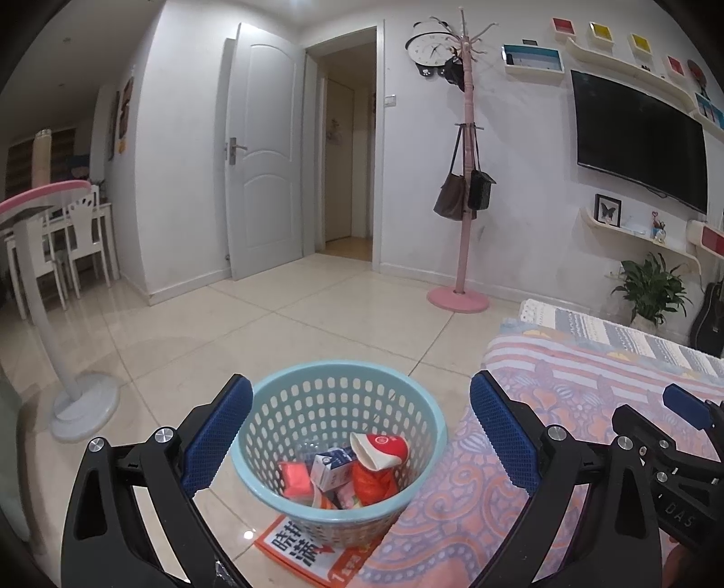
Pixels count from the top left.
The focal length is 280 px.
**Question:** please estimate depth for the point at 134,241
a: 1.32 m b: 0.80 m c: 2.19 m
**Answer:** a

**Question:** Identify the one closer to the camera: the point at 250,265 or the point at 226,305.
a: the point at 226,305 b: the point at 250,265
**Answer:** a

**Question:** Under 2 m from the camera, the point at 516,150?
a: No b: Yes
**Answer:** b

**Question:** Camera distance of the point at 450,99?
a: 0.33 m b: 0.68 m c: 1.39 m
**Answer:** c

